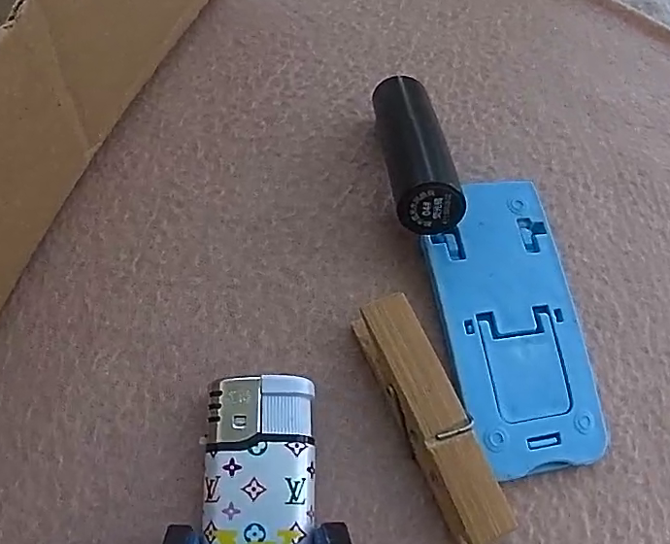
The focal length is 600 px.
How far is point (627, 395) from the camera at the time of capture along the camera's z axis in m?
0.143

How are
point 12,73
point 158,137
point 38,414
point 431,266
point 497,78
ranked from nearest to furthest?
1. point 12,73
2. point 38,414
3. point 431,266
4. point 158,137
5. point 497,78

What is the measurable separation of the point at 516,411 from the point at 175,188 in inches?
4.10

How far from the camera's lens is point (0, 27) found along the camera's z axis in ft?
0.320

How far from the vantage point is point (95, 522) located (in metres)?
0.116

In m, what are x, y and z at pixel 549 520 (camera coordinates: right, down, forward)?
(0.052, 0.055, 0.126)

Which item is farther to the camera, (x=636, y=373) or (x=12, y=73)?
(x=636, y=373)

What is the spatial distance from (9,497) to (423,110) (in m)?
0.141

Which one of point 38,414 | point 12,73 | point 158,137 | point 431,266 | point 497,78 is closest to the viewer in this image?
point 12,73

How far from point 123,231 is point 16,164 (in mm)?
38

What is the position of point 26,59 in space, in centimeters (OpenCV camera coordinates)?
(-6.2, -4.8, 10.9)

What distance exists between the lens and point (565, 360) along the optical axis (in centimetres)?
14.0

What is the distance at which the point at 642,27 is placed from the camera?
0.222 metres

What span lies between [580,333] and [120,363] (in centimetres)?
11.3

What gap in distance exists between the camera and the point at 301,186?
16.2cm

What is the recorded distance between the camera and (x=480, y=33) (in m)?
0.203

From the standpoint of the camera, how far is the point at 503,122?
7.16 inches

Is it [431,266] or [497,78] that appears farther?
[497,78]

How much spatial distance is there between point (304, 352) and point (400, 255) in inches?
1.43

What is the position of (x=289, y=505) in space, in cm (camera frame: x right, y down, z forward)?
(-0.8, 4.5, 11.0)

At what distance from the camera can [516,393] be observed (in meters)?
0.135

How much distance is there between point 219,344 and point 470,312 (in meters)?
0.060

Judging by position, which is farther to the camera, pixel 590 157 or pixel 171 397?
pixel 590 157
